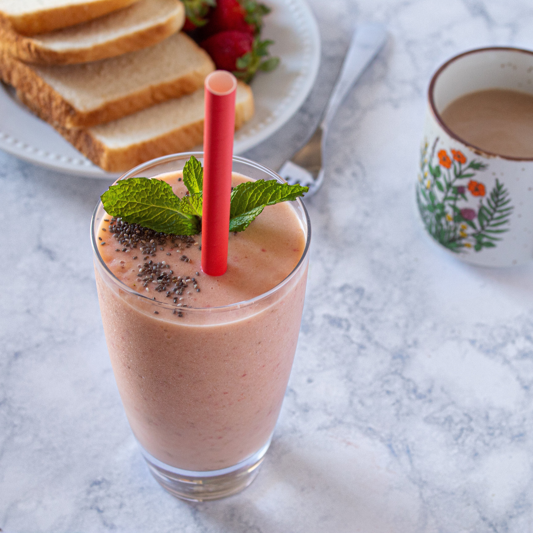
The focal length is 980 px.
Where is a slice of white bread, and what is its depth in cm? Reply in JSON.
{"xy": [152, 131], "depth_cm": 54.9}
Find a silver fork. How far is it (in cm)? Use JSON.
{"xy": [348, 77], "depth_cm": 58.3}
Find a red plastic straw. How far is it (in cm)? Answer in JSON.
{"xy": [217, 171], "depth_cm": 32.7}
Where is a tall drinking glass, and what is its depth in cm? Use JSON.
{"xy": [202, 365], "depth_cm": 36.5}
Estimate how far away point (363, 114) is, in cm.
57.7
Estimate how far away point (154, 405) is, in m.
0.390
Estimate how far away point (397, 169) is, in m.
0.548
